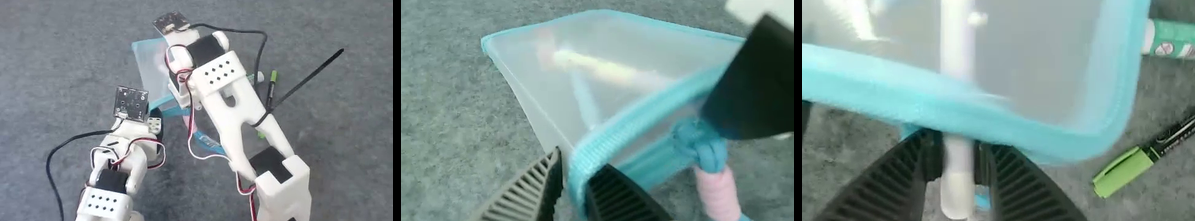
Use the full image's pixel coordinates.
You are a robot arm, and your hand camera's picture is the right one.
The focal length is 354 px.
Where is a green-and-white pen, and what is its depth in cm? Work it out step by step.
Pixel: (1186, 41)
Opposite edges: (1183, 58), (1186, 24)
Span in the image = sqrt((1186 - 1183)^2 + (58 - 24)^2) = 34 px
Actual span: about 2.0 cm
Depth = focal length * actual span / span in the image = 354 * 2.0 / 34 = 20.8 cm
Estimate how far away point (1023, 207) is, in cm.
9.4
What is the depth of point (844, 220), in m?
0.09
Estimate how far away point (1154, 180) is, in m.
0.24
